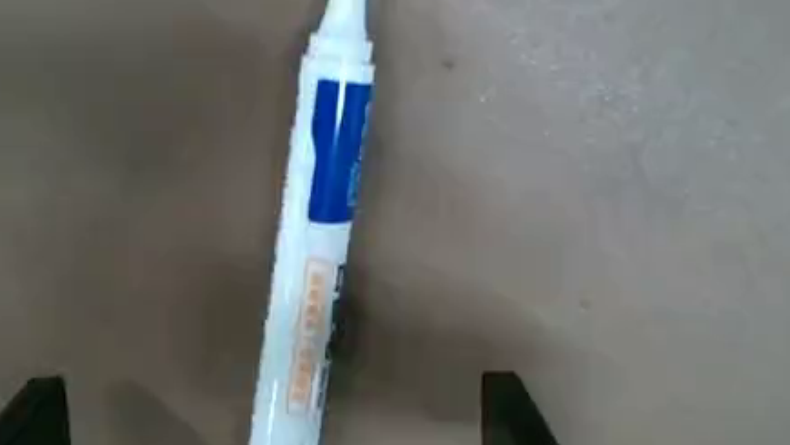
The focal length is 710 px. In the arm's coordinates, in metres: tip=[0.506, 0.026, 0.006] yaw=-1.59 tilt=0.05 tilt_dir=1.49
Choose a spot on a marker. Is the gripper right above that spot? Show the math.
Marker: at (318, 222)
Spot straight below the gripper: (281, 380)
Offset right in the image ≈ 0.009 m
Offset up in the image ≈ 0.039 m
Image right, in the arm's axes = (cos(yaw), sin(yaw)) = (cos(-1.59), sin(-1.59)) = (-0.019, -1.000)
Image up, in the arm's axes = (-sin(yaw), cos(yaw)) = (1.000, -0.019)
Move = offset right * image right + offset up * image up = 0.009 * (-0.019, -1.000) + 0.039 * (1.000, -0.019) = (0.039, -0.010) m
Target = tip + move = (0.506, 0.026) + (0.039, -0.010) = (0.545, 0.016) m
Length of the move = sqrt(0.039^2 + (-0.010)^2) = 0.040 m
Lined up (within 0.02 m)? 0.040 >= 0.02, so no
